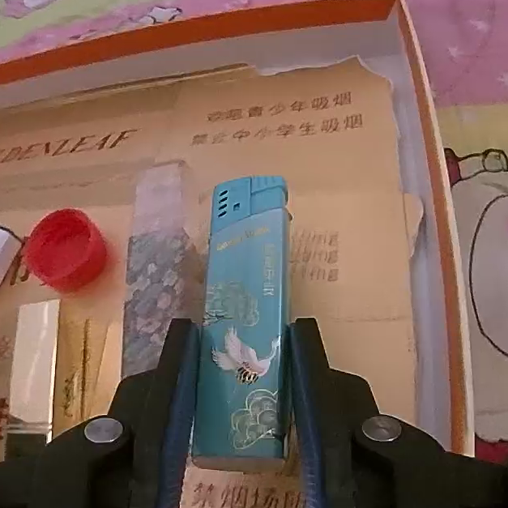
[request] After releasing the teal lighter, which way in the camera image should the wrist move to get to the red cap at pixel (x=64, y=250), left or right?
[reply] left
[request] Measuring how far the teal lighter is from the red cap at pixel (x=64, y=250), with the tape's end hooked on the teal lighter, which way does the tape run across the photo: left or right?
[reply] left
[request] Someone says the red cap at pixel (x=64, y=250) is farther from the camera than the teal lighter. Are they right?
[reply] yes
[request] With a gradient filter shading the upper part of the frame, which of the red cap at pixel (x=64, y=250) or the teal lighter receives heavier shading?
[reply] the red cap
[request] Suppose scene points in front of the lens get negative z values. Which object's z is the minimum of the two, the teal lighter or the red cap at pixel (x=64, y=250)?
[reply] the red cap
[request] Sweeping upward from the bottom border of the picture, would the teal lighter be reached before the red cap at pixel (x=64, y=250)?
[reply] yes
